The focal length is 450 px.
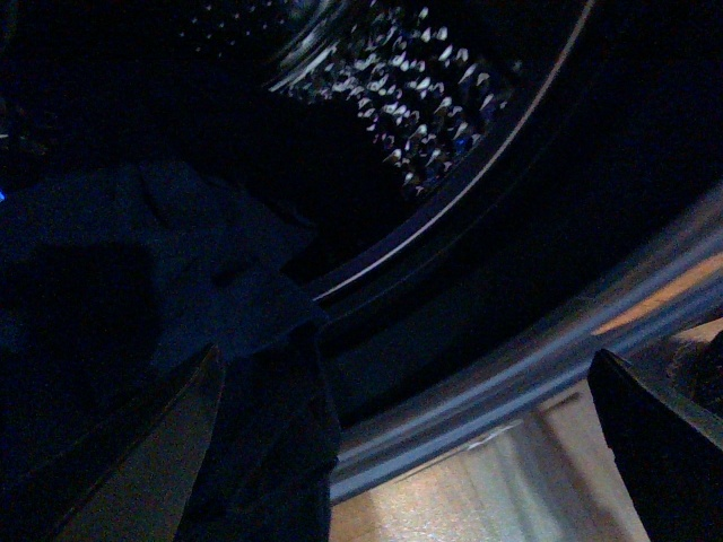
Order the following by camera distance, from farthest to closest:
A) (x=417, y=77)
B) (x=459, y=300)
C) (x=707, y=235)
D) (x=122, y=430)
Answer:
(x=417, y=77), (x=459, y=300), (x=707, y=235), (x=122, y=430)

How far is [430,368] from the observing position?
0.232 metres

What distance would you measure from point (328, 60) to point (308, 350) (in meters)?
0.414

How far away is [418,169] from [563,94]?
0.247m

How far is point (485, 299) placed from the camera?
8.80 inches

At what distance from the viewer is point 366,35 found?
0.493m

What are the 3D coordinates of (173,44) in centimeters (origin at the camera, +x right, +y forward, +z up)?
(-19.7, 47.0, 24.5)

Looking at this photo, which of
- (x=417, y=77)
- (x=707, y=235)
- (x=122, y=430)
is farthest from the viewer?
(x=417, y=77)

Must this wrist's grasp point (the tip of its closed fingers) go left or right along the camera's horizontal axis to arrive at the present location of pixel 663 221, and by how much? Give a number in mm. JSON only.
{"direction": "right", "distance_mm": 99}

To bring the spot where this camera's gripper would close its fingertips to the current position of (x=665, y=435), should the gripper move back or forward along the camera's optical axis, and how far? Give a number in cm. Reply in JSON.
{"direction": "back", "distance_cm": 2.6}

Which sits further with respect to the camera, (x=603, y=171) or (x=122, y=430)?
(x=603, y=171)

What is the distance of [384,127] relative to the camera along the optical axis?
458 millimetres

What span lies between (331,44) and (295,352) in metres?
0.427

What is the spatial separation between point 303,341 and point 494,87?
0.290 metres

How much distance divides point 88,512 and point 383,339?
0.194 m

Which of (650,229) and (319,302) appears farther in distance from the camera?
(319,302)

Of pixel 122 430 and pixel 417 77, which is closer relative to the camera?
pixel 122 430

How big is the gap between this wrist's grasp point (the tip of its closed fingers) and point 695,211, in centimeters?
12.3

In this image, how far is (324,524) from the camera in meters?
0.186

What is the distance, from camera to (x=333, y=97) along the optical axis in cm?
50.2

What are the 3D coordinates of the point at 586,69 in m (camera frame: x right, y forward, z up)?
(0.090, 0.177, 0.083)

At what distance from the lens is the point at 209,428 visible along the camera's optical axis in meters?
0.093

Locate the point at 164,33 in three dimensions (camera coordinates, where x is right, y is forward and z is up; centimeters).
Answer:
(-20.1, 45.6, 24.9)

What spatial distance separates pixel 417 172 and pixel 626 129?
271 millimetres

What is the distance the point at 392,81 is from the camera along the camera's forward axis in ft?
1.515

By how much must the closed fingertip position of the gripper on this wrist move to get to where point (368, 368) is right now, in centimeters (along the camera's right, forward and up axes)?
(-0.5, 14.2, -2.8)

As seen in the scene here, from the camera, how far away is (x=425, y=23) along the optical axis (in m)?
0.441
